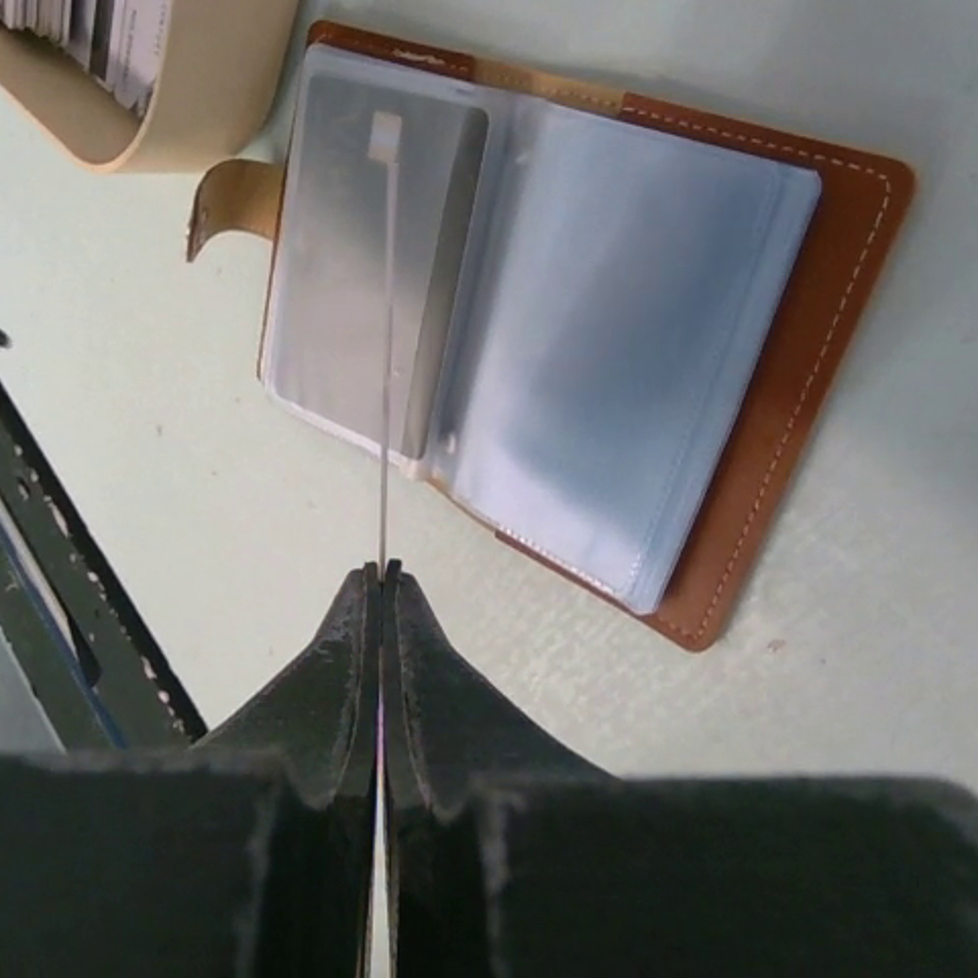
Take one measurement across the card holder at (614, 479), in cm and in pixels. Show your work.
Physical size ≈ 10.1 cm
Edge pixels: (502, 534), (616, 90)
Apparent size = √((616 - 502)² + (534 - 90)²) = 458 px
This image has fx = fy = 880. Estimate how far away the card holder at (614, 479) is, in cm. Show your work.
Depth = focal length × physical size / apparent size = 880 × 10.1 / 458 = 19.4 cm
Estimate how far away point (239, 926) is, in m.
0.030
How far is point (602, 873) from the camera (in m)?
0.030
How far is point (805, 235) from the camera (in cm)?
15.7
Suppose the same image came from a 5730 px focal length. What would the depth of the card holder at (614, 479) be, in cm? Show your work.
Depth = focal length × physical size / apparent size = 5730 × 10.1 / 458 = 126.4 cm
